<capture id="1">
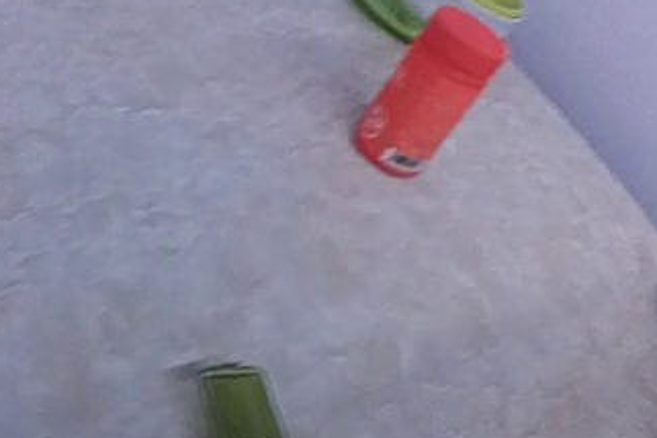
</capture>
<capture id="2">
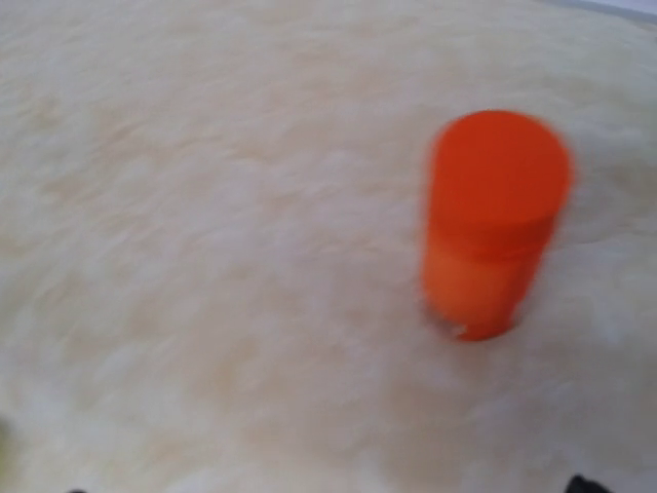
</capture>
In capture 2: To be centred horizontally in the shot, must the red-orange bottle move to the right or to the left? left
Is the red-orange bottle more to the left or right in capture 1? right
